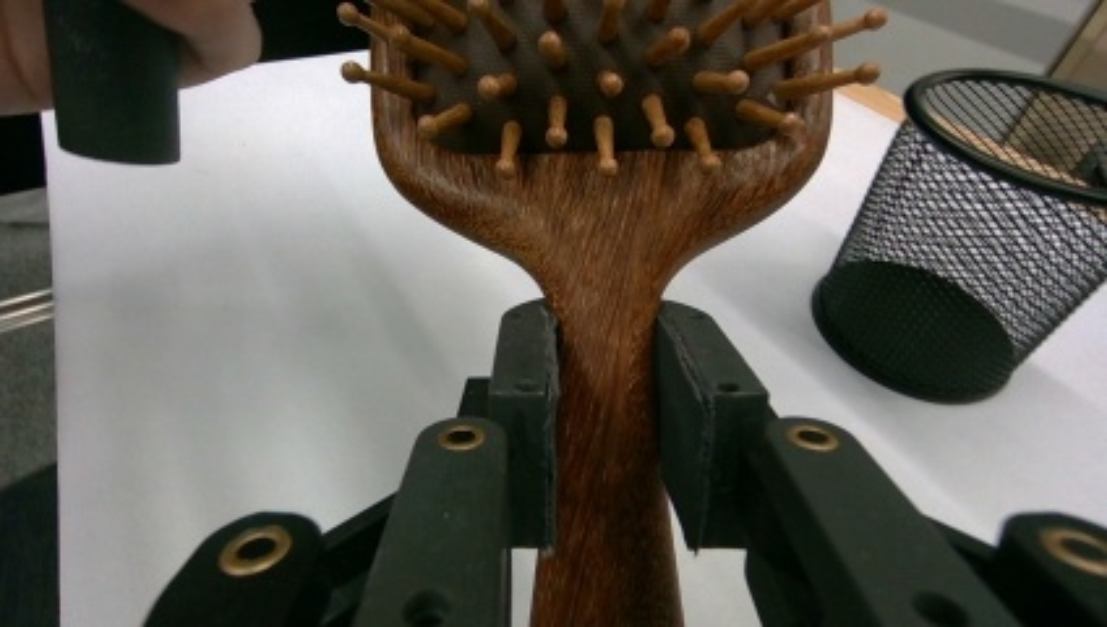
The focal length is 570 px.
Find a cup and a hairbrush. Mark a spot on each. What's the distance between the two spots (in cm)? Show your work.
Cup: pixel (975, 236), depth ≈ 18.0 cm
Hairbrush: pixel (593, 223), depth ≈ 8.5 cm
Difference in the image plane ≈ 13.0 cm
Depth difference = 18.0 - 8.5 = 9.5 cm
Total distance = √(difference in the image plane² + depth difference²) = √(13.0² + 9.5²) = 16.1 cm
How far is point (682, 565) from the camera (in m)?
0.17
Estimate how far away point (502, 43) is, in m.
0.08
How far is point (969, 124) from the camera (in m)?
0.22
